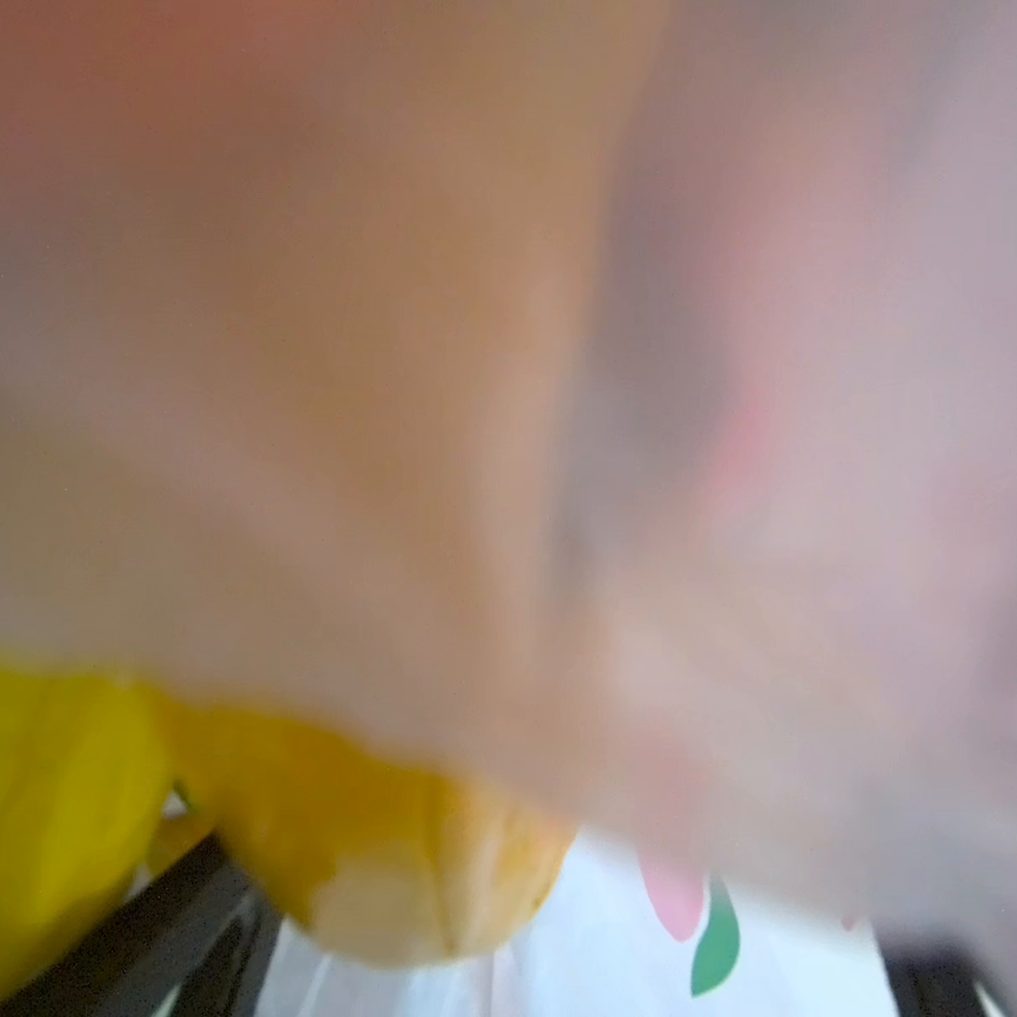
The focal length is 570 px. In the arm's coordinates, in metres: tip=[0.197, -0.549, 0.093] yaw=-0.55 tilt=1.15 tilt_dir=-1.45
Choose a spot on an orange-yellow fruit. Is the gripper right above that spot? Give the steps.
Orange-yellow fruit: at (426, 871)
Spot straight below the gripper: (557, 831)
Error right in the image ~ -0.010 m
Error up in the image ~ 0.022 m (measured in the arm's xy plane; from this camera angle, the point appears below the landing spot)
Image right, in the arm's axes = (cos(yaw), sin(yaw)) = (cos(-0.55), sin(-0.55)) = (0.853, -0.523)
Image up, in the arm's axes = (-sin(yaw), cos(yaw)) = (0.523, 0.853)
Move = error right * image right + error up * image up = -0.010 * (0.853, -0.523) + 0.022 * (0.523, 0.853) = (0.003, 0.024) m
New position = tip + move = (0.197, -0.549) + (0.003, 0.024) = (0.200, -0.525) m
Length of the move = sqrt(0.003**2 + 0.024**2) = 0.024 m
Lined up (within 0.02 m)? 0.024 >= 0.02, so no
